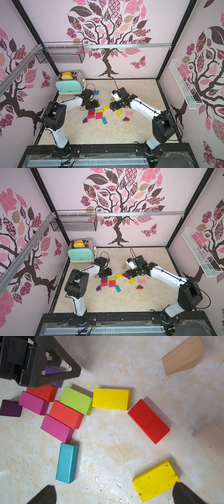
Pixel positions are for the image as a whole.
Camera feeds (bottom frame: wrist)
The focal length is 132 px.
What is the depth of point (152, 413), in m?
0.197
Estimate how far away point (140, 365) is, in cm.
22.3
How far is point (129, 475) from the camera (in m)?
0.215
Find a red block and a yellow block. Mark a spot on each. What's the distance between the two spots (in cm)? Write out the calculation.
Red block: at (149, 420), depth ≈ 19.8 cm
Yellow block: at (154, 479), depth ≈ 18.9 cm
Difference across the image ≈ 7.9 cm
Depth difference = 19.8 - 18.9 = 0.9 cm
Straight-line distance = √(difference across the image² + depth difference²) = √(7.9² + 0.9²) = 8.0 cm
